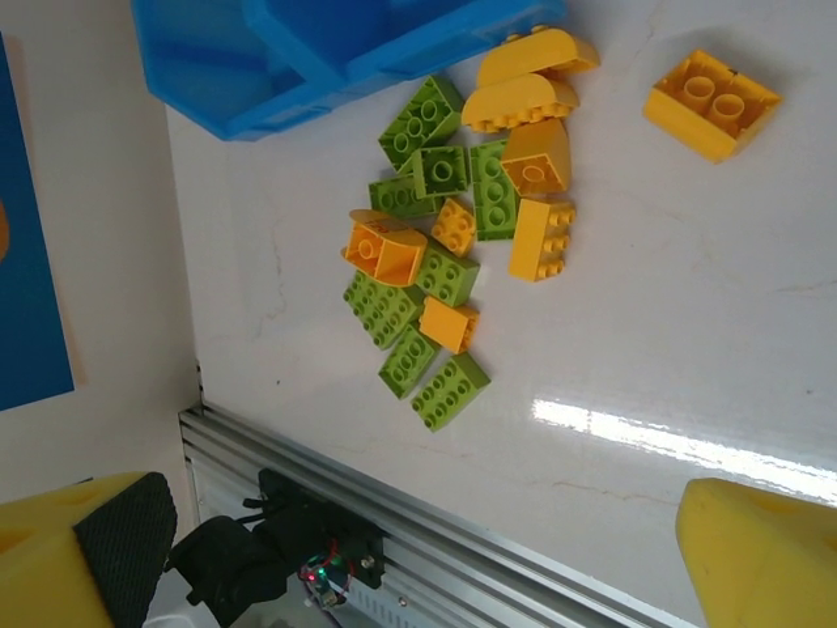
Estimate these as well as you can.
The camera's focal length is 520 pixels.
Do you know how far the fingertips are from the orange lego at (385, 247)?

roughly 26.1cm

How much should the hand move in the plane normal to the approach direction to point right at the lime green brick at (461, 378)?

2.9cm to the right / 14.0cm down

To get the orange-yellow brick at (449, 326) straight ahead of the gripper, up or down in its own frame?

down

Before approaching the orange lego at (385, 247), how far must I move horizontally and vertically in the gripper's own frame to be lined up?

2.4cm to the left / 4.2cm down

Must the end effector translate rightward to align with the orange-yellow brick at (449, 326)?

yes

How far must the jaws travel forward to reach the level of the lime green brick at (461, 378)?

roughly 24.7cm

